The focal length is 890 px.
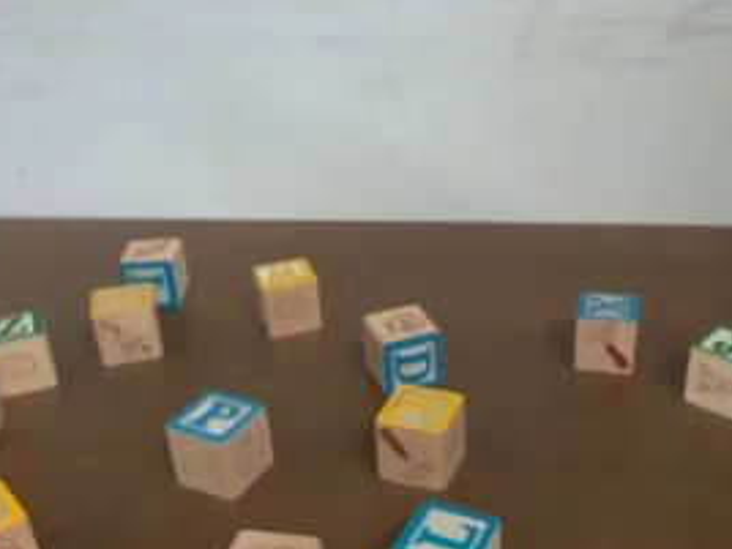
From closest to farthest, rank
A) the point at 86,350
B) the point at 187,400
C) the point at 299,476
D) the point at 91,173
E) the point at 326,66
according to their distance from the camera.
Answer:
the point at 299,476 < the point at 187,400 < the point at 86,350 < the point at 326,66 < the point at 91,173

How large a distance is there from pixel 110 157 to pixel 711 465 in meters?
0.462

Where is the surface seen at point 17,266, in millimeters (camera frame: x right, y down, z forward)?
(-222, -4, 608)

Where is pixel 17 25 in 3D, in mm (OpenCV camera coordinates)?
(-223, -161, 621)

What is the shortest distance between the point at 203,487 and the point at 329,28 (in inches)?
12.73

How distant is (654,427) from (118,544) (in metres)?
0.238

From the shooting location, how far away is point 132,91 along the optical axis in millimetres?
628

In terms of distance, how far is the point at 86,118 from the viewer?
0.642 meters

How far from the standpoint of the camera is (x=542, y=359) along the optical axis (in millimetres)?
462

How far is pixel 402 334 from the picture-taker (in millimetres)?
431

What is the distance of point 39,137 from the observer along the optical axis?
654mm

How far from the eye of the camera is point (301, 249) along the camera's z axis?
605mm

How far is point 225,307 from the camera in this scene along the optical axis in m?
0.538

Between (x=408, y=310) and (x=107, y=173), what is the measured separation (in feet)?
0.994

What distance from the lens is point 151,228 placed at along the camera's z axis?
65.4 centimetres

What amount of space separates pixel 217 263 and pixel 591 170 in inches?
10.16

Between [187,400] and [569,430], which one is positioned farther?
[187,400]

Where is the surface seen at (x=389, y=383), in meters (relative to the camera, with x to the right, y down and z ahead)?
(0.013, 0.054, 0.436)

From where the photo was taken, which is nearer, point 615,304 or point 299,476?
point 299,476

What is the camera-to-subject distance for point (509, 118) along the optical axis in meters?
0.594

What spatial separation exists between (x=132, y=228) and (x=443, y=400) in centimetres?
35.0

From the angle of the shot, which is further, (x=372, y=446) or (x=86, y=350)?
(x=86, y=350)

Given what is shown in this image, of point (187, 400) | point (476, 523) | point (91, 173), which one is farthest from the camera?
point (91, 173)
